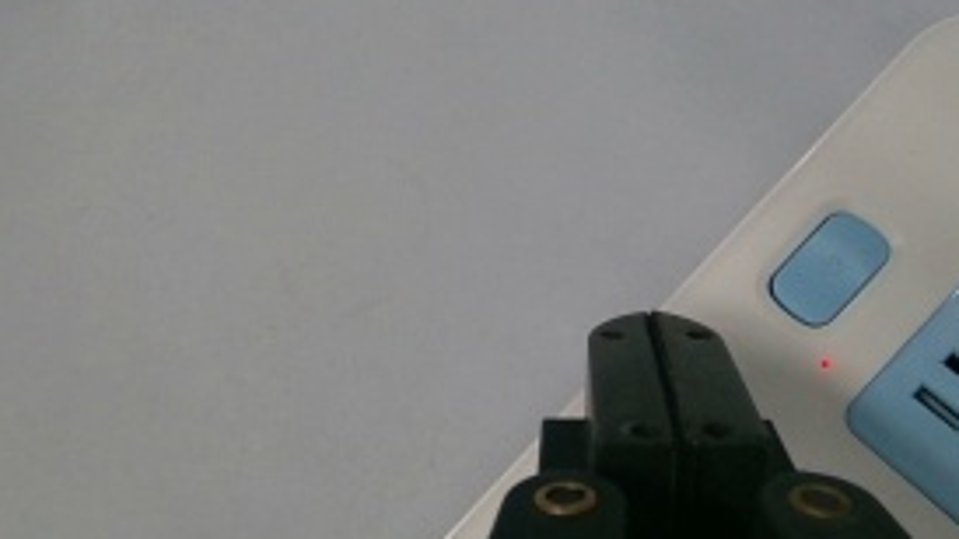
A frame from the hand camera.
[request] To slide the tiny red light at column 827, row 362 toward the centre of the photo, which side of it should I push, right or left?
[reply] right
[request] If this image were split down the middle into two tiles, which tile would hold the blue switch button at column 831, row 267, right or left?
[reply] right
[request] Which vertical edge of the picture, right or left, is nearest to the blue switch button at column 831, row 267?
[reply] right
